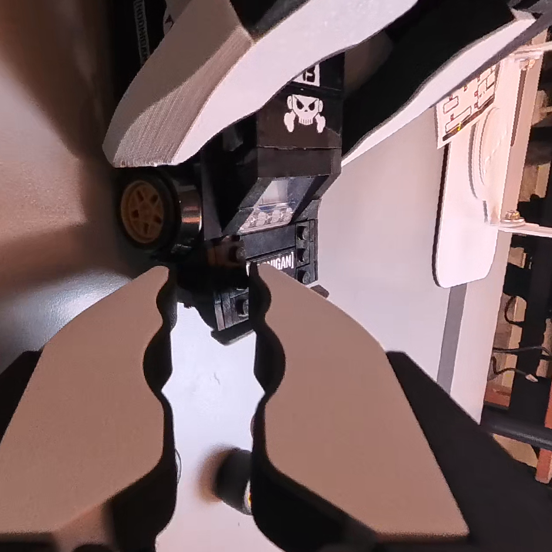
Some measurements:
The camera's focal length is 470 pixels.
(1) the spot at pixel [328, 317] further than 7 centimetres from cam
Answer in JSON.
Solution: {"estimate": true}
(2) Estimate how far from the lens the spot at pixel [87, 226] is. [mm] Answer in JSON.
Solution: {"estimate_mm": 131}
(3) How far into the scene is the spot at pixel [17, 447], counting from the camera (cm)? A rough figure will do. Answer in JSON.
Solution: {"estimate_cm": 7}
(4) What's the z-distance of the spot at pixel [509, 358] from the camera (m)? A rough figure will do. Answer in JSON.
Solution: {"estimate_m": 1.92}
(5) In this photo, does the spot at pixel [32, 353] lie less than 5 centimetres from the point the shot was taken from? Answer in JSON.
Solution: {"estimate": false}
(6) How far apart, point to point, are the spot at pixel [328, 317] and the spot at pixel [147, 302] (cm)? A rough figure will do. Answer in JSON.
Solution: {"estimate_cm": 4}
